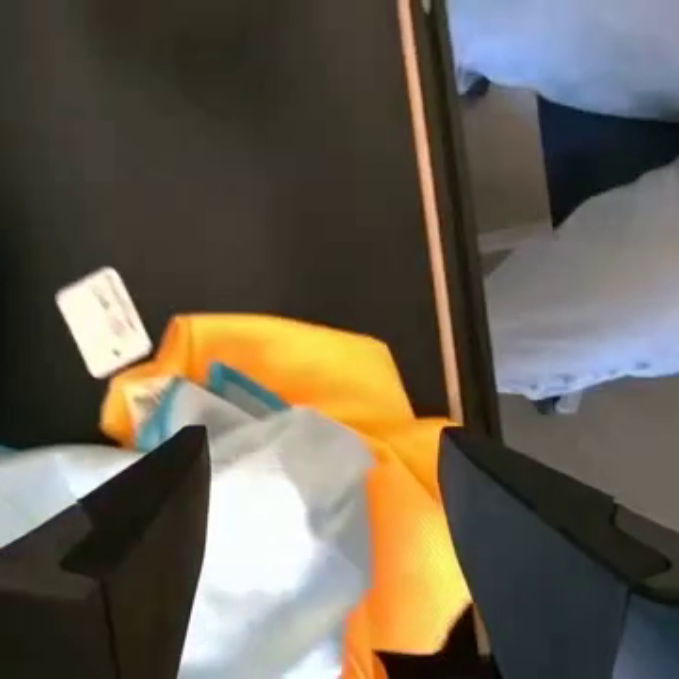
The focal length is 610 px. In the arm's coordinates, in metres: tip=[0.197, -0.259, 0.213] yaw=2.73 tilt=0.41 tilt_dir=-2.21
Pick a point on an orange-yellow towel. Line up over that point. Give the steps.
Orange-yellow towel: pixel (312, 385)
Going straight down, the gripper lands at: (256, 404)
Error right in the picture ≈ 0.028 m
Error up in the picture ≈ 0.009 m
Picture right, in the arm's axes = (cos(yaw), sin(yaw)) = (cos(2.73), sin(2.73)) = (-0.916, 0.400)
Picture up, in the arm's axes = (-sin(yaw), cos(yaw)) = (-0.400, -0.916)
Move = error right × picture right + error up × picture up = 0.028 × (-0.916, 0.400) + 0.009 × (-0.400, -0.916) = (-0.029, 0.003) m
Target = tip + move = (0.197, -0.259) + (-0.029, 0.003) = (0.168, -0.256) m
Length of the move = √((-0.029)² + 0.003²) = 0.029 m
Lined up before the move (within 0.02 m)? 0.029 ≥ 0.02, so no
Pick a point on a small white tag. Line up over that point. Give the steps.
Small white tag: pixel (102, 323)
Going straight down, the gripper lands at: (256, 404)
Error right in the picture ≈ -0.079 m
Error up in the picture ≈ 0.041 m
Picture right, in the arm's axes = (cos(yaw), sin(yaw)) = (cos(2.73), sin(2.73)) = (-0.916, 0.400)
Picture up, in the arm's axes = (-sin(yaw), cos(yaw)) = (-0.400, -0.916)
Move = error right × picture right + error up × picture up = -0.079 × (-0.916, 0.400) + 0.041 × (-0.400, -0.916) = (0.056, -0.069) m
Target = tip + move = (0.197, -0.259) + (0.056, -0.069) = (0.253, -0.328) m
Length of the move = √(0.056² + (-0.069)²) = 0.089 m
Lined up before the move (within 0.02 m)? 0.089 ≥ 0.02, so no
